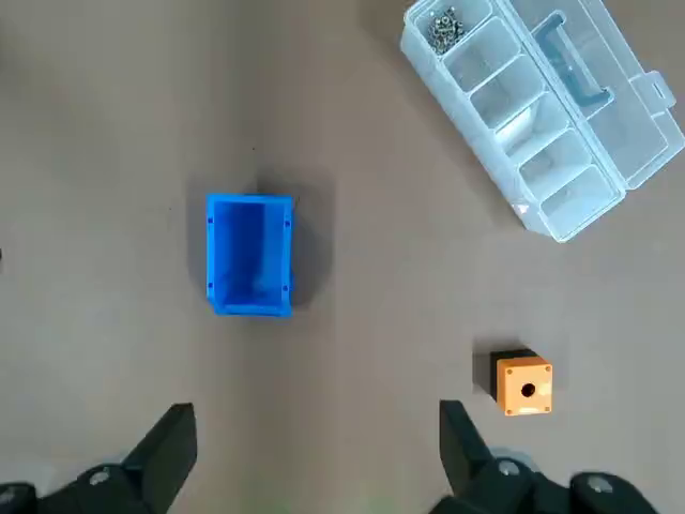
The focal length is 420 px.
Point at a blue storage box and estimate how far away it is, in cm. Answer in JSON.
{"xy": [248, 227], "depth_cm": 62.7}
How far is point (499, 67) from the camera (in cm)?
56.1
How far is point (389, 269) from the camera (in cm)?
64.4
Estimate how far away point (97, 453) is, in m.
0.68
